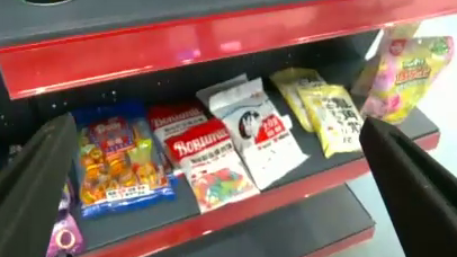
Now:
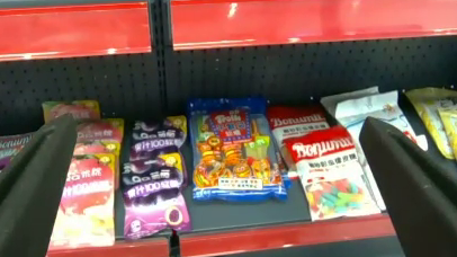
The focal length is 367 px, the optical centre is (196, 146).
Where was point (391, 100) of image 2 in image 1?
[256, 87]
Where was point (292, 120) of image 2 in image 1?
[171, 117]
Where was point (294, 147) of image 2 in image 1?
[175, 146]
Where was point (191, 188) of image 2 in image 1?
[80, 206]
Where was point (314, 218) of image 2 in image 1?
[203, 210]
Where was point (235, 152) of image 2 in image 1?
[119, 161]
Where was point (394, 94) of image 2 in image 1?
[258, 81]
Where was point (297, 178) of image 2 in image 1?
[183, 175]
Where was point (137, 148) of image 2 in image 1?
hidden
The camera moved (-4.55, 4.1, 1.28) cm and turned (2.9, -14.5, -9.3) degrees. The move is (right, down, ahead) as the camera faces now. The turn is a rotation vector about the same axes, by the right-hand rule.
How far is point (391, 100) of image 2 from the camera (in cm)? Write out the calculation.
In image 1: (256, 87)
Lens distortion: small
Corrected for the turn = (256, 87) rotated by (-2.9, 14.5, 9.3) degrees = (365, 121)
Shift in x = 365 - 391 = -26 px
Pixels from centre = 365 - 196 = 169 px
Depth = (focal length * move right - pixels from centre * move ahead) / shift = (367 * (-4.55) - 169 * 1.28) / (-26) = (-1669.85 - 216.32) / (-26) = -1886.17 / (-26) = 72.5 cm
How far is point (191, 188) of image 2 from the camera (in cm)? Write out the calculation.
In image 1: (80, 206)
Lens distortion: small
Corrected for the turn = (80, 206) rotated by (-2.9, 14.5, 9.3) degrees = (166, 210)
Shift in x = 166 - 191 = -25 px
Pixels from centre = 166 - 196 = -30 px
Depth = (focal length * move right - pixels from centre * move ahead) / shift = (367 * (-4.55) - (-30) * 1.28) / (-25) = (-1669.85 - (-38.4)) / (-25) = -1631.45 / (-25) = 65.3 cm
